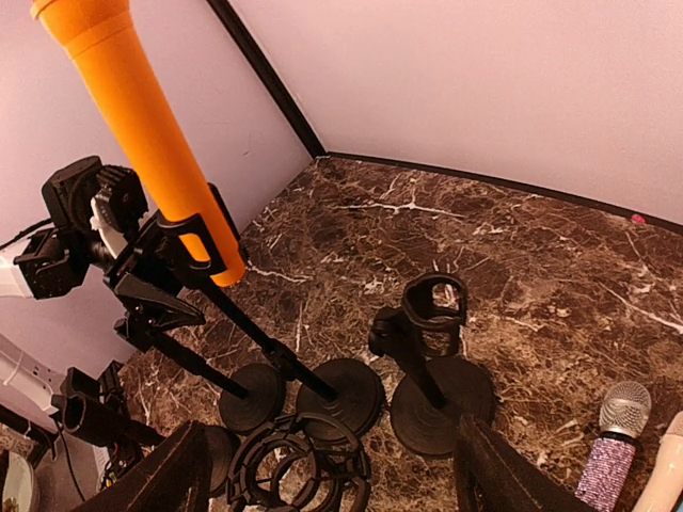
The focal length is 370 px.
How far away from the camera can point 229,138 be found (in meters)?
0.776

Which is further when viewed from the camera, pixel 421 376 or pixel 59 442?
pixel 59 442

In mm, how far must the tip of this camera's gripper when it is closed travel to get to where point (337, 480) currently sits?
120

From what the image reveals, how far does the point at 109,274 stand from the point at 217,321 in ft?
1.239

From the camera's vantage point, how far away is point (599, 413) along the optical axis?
267 millimetres

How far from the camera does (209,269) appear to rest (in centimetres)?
22.3

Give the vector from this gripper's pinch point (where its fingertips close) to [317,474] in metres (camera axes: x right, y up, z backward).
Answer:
(-0.008, -0.071, -0.089)

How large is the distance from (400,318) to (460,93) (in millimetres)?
400

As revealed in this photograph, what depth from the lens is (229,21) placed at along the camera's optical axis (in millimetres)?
662

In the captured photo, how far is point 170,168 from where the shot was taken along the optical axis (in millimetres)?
178

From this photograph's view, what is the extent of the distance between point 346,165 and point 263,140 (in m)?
0.217

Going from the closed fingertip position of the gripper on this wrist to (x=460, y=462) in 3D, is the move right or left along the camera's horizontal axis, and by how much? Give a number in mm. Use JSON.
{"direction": "right", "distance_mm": 39}

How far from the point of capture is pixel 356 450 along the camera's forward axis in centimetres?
19.9

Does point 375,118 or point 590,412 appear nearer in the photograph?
point 590,412

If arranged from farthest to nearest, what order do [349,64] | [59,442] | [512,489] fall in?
1. [59,442]
2. [349,64]
3. [512,489]

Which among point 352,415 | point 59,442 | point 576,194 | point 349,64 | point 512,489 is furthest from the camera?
point 59,442

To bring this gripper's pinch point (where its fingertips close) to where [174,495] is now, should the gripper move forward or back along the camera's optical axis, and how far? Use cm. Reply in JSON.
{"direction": "back", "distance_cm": 2.1}

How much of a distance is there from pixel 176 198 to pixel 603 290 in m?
0.431

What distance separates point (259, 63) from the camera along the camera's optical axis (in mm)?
738

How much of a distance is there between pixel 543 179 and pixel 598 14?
273 millimetres

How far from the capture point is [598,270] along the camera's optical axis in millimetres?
357

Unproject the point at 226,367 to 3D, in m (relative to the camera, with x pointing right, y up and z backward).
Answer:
(-0.167, -0.176, -0.551)

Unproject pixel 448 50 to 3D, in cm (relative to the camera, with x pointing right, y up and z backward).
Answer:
(16.2, 28.5, -43.3)

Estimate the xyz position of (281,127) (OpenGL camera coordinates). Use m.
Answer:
(-0.122, 0.314, -0.846)

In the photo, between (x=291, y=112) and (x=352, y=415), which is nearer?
(x=352, y=415)

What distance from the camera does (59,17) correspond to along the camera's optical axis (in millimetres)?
112

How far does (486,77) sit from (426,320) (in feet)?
1.292
